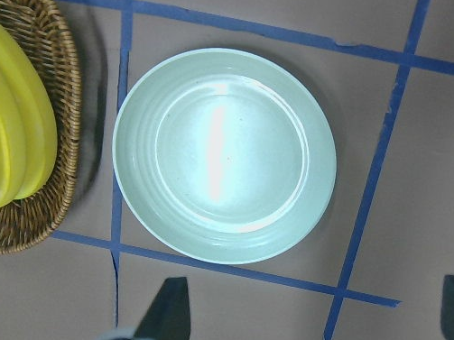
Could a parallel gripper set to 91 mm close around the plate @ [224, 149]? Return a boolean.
false
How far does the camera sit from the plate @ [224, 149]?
387 mm
